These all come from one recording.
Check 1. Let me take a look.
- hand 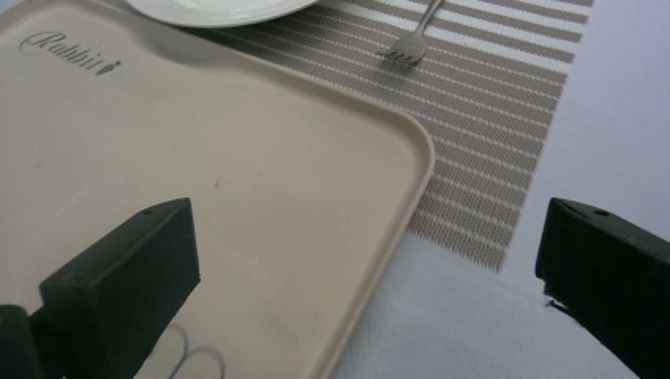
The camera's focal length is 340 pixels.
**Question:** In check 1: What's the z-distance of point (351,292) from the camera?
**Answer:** 16.7 cm

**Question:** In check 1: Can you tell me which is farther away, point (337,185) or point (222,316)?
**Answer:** point (337,185)

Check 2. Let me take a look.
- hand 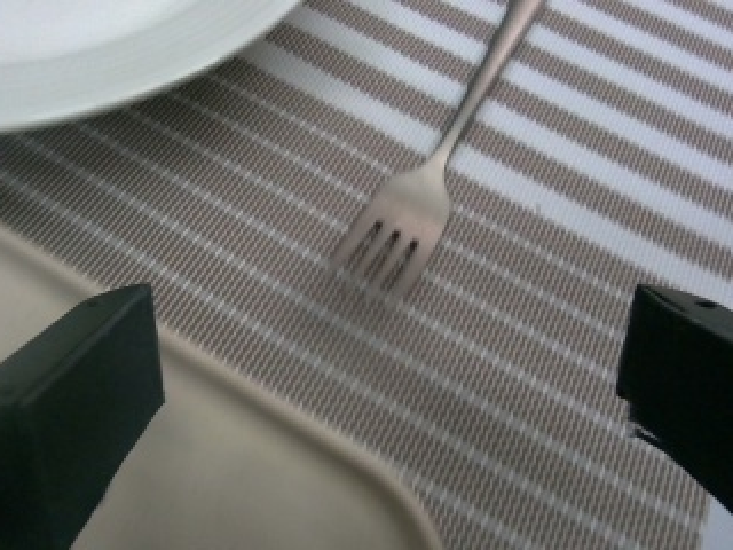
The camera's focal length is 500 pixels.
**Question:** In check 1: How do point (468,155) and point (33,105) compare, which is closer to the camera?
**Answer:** point (468,155)

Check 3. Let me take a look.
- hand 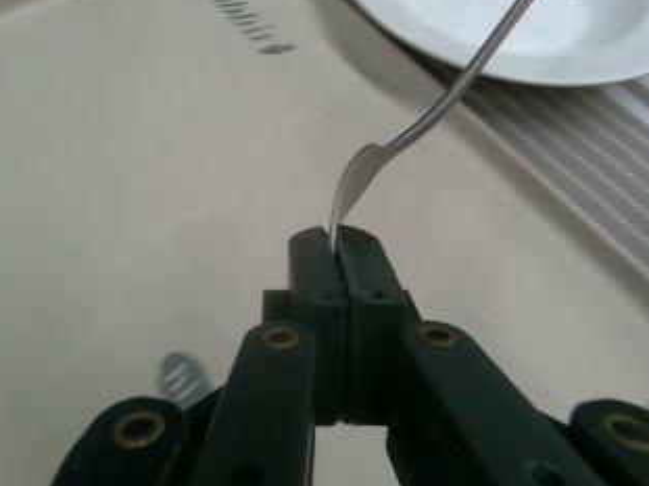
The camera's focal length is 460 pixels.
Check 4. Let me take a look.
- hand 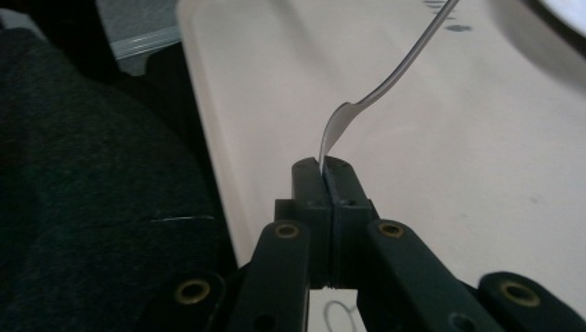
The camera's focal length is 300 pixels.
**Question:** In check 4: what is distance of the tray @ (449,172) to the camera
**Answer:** 19.1 cm

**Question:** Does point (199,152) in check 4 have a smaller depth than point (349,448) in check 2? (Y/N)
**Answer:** N

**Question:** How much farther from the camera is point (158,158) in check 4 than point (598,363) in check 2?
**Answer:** 6.9 cm

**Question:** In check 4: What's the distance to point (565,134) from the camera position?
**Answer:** 19.9 cm

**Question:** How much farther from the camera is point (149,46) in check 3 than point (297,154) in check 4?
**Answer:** 5.5 cm

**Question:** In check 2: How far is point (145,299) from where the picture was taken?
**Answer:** 8.0 cm

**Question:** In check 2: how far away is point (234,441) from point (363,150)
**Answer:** 9.3 cm

